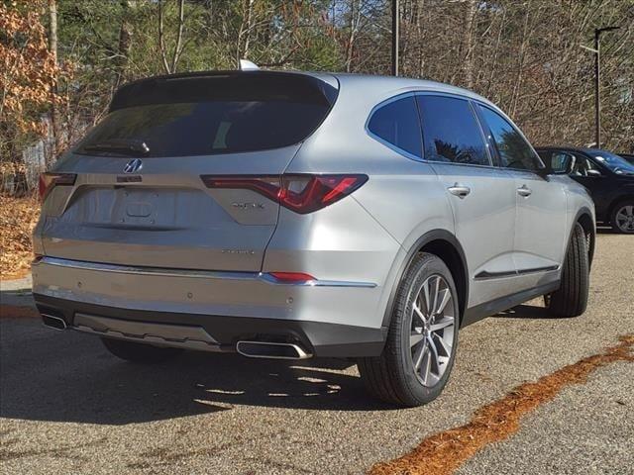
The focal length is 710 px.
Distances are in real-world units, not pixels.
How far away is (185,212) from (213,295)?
16.5 inches

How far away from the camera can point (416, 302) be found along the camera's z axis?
3725 millimetres

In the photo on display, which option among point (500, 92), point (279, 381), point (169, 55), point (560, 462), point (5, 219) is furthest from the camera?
point (500, 92)

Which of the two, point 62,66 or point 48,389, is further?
point 62,66

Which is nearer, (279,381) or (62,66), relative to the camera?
(279,381)

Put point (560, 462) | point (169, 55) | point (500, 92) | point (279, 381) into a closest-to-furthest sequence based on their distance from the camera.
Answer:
point (560, 462) → point (279, 381) → point (169, 55) → point (500, 92)

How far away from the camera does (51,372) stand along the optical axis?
475 cm

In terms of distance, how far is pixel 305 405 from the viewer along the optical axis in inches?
155

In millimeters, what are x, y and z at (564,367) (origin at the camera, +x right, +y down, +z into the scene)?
(1575, 830, 4512)

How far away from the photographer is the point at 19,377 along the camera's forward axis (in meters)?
4.68

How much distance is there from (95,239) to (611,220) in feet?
38.8

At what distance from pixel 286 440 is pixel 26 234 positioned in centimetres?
794

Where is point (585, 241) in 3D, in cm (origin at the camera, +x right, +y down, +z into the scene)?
(230, 4, 606)

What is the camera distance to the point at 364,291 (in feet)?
10.9

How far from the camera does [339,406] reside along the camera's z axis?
388 cm

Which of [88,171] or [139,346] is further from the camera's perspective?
[139,346]

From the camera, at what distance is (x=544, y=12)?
73.8 ft

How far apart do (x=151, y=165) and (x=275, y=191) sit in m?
0.68

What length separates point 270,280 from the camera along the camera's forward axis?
3.12 m

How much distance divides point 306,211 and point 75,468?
1575 millimetres

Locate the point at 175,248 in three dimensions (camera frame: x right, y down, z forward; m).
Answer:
(-0.65, 0.05, 3.28)

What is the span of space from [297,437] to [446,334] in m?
1.09

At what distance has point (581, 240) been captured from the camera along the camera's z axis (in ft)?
19.4
